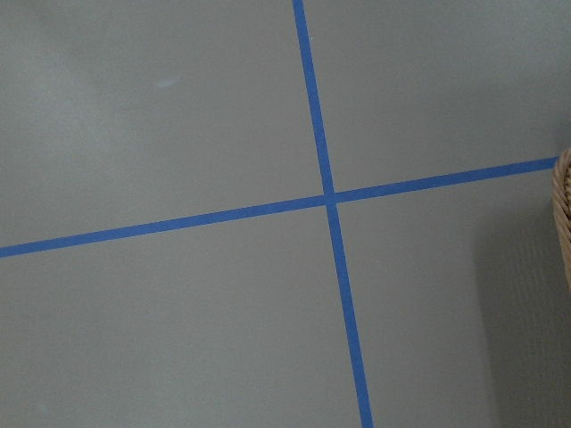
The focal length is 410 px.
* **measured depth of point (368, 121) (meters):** 0.40
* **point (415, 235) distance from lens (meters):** 0.39
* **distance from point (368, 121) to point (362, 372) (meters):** 0.24
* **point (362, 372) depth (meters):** 0.38
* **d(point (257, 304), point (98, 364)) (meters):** 0.17
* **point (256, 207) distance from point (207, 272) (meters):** 0.08
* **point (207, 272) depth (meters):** 0.40
